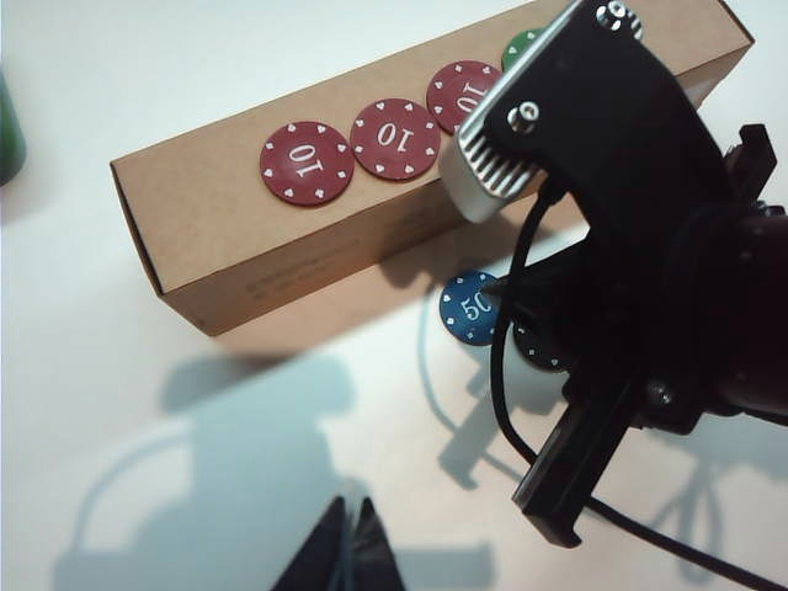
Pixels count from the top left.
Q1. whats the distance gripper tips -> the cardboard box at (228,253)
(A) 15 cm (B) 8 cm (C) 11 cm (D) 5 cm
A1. A

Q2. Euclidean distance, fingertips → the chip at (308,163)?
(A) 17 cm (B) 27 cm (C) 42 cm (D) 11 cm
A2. A

